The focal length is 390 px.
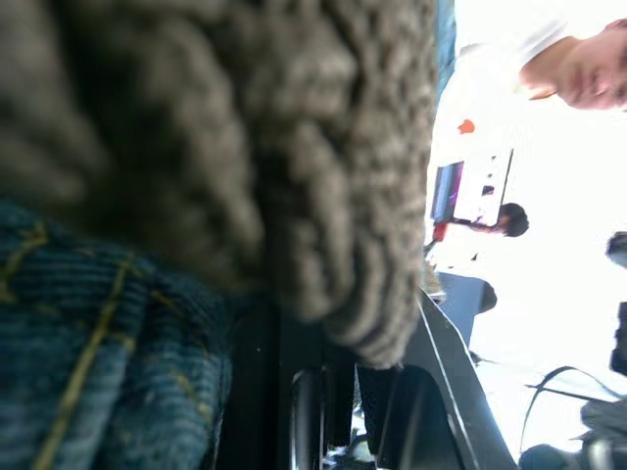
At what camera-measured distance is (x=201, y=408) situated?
0.060 meters

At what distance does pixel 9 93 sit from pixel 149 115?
0.052 ft

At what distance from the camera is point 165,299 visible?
61mm

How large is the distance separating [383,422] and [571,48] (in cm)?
91.4

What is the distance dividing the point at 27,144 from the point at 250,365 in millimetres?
43

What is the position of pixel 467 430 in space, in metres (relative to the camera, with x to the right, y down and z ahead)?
(0.023, 0.029, 0.055)

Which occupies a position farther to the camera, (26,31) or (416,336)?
(416,336)

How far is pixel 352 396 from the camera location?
0.069 metres

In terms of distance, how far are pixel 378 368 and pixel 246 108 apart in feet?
0.157

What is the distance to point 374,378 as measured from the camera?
0.215 ft

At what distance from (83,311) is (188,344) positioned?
0.016 metres

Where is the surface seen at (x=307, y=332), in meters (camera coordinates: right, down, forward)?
(-0.001, 0.016, 0.062)

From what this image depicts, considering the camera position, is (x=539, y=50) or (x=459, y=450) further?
(x=539, y=50)

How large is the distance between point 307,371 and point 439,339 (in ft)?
0.079

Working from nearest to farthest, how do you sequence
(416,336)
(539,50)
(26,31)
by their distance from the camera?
(26,31)
(416,336)
(539,50)

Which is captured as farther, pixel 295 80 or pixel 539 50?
pixel 539 50

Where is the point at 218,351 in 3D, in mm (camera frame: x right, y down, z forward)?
(-16, 21, 68)

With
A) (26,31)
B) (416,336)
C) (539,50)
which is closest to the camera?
(26,31)

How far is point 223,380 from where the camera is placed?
0.216ft

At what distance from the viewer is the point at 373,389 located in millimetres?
66

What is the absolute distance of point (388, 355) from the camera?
63 mm

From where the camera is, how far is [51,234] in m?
0.057

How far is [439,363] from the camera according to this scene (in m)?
0.062
